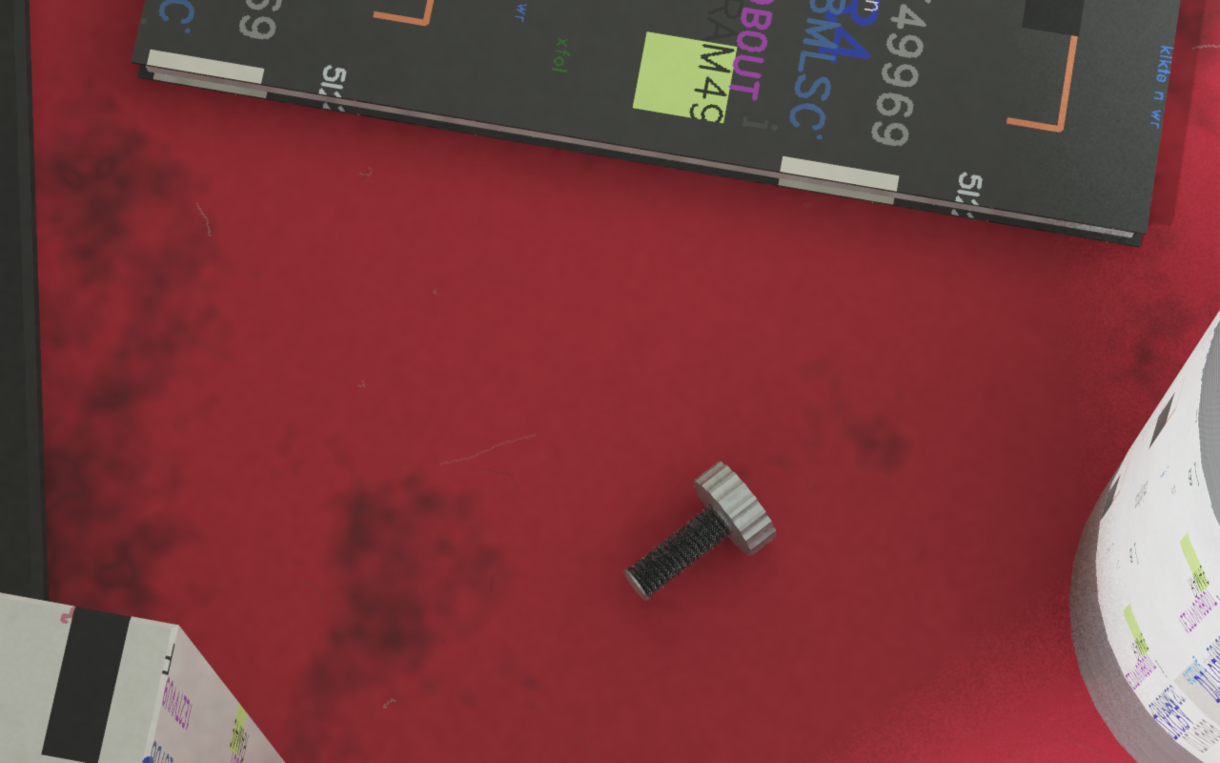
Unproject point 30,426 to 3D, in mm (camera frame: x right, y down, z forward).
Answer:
(-118, 9, 660)

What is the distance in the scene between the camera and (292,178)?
0.683 m

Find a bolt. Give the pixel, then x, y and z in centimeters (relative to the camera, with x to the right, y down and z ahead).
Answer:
[705,530], at (1.9, 3.0, 65.0)

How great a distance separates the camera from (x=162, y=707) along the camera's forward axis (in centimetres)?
48.4

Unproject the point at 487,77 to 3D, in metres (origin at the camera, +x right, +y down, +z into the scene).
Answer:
(-0.026, -0.063, 0.677)

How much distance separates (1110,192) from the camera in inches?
26.38

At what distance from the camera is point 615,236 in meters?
0.679

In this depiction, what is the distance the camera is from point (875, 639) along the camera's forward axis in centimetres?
65.7

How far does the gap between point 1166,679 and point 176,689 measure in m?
0.191

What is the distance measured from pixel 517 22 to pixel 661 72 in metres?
0.032

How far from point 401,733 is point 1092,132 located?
18.9cm

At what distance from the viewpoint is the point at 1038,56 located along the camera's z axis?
26.67 inches

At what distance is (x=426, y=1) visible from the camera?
0.681 m

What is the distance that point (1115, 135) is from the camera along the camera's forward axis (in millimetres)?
673

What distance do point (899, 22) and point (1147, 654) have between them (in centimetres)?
15.9
